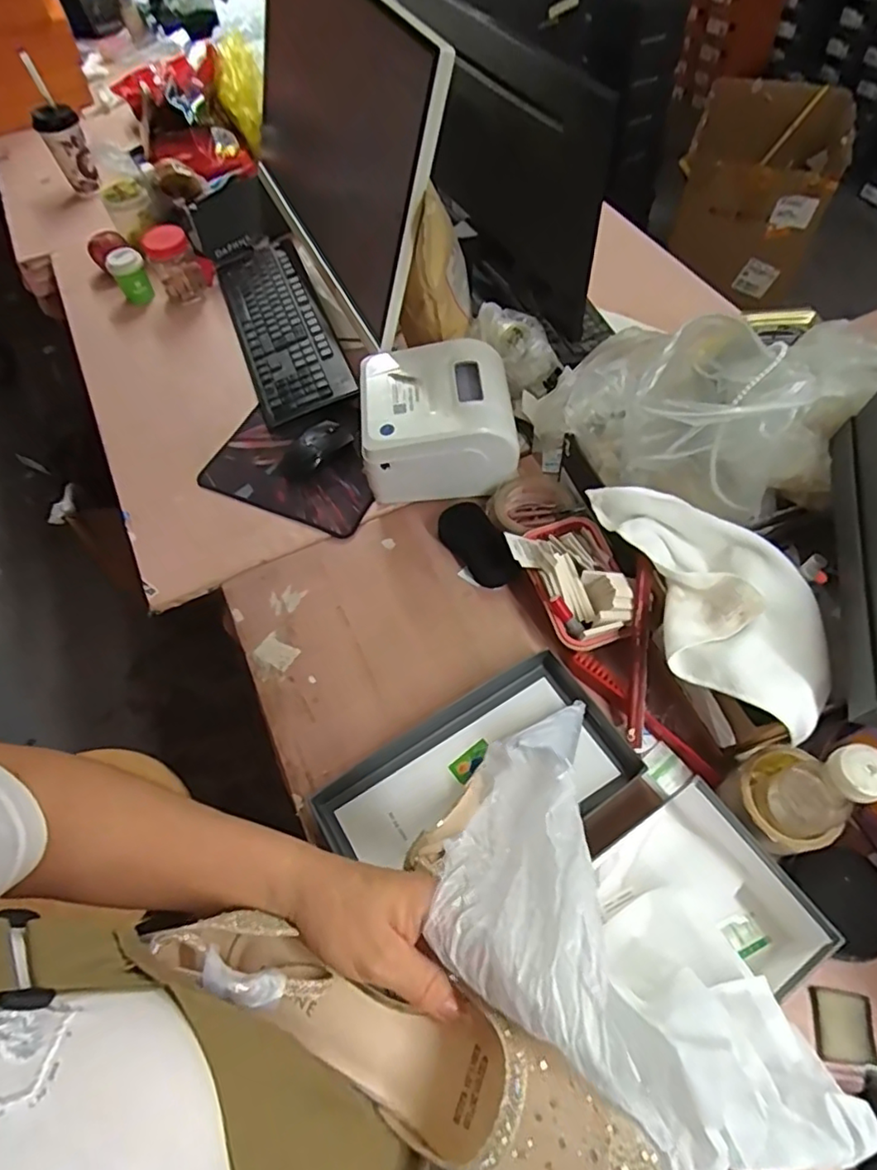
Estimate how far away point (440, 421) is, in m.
0.740
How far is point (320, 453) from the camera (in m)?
0.861
